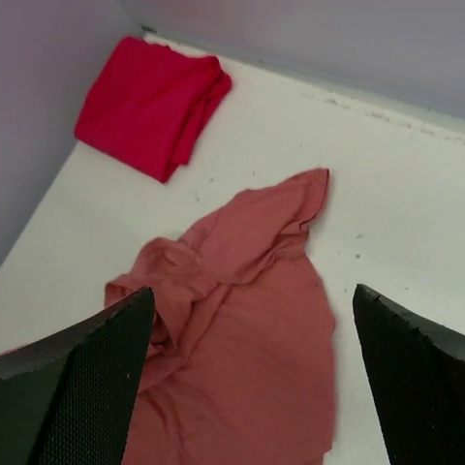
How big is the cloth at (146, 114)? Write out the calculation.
True size ≈ 21.3 cm
Endpoints: (122, 161), (179, 53)
Size in pixels = √((179 - 122)² + (161 - 53)²) = 122 px
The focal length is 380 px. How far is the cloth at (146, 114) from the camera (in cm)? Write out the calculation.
Distance from the camera = focal length × true size / size in pixels = 380 × 21.3 / 122 = 66.3 cm
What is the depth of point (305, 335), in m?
0.489
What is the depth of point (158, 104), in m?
0.641
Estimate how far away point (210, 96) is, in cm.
62.3
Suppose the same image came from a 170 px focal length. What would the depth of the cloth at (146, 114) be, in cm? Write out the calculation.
Distance from the camera = focal length × true size / size in pixels = 170 × 21.3 / 122 = 29.7 cm
